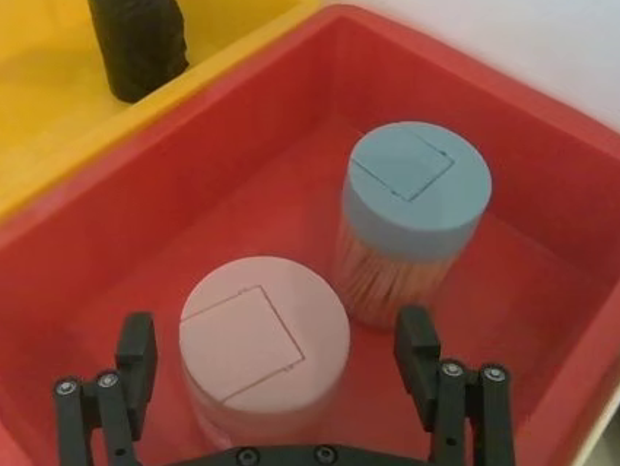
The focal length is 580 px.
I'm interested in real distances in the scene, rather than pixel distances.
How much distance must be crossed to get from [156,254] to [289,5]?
5.73 inches

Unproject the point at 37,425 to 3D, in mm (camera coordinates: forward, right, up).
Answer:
(220, -108, -76)

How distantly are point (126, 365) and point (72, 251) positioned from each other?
0.292 ft

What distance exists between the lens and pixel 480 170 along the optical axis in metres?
0.202

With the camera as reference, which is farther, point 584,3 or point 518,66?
point 518,66

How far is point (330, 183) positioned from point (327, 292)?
0.131 metres

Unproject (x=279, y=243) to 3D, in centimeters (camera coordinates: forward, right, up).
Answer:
(27.6, -1.5, -0.5)

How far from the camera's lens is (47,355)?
0.786ft

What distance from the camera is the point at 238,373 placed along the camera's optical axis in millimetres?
158

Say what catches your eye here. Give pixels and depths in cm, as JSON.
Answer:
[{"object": "pink-lidded jar", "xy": [263, 339], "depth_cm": 16.4}]

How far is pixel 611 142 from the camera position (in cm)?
24.3

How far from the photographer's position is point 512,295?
0.888 feet

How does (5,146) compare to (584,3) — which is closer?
(584,3)

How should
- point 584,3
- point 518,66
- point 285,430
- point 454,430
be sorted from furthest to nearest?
1. point 518,66
2. point 584,3
3. point 285,430
4. point 454,430

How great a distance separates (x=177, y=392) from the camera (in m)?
0.238

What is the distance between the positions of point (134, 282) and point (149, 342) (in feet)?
0.345

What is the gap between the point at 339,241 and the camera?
0.226 meters

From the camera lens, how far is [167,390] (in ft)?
0.780
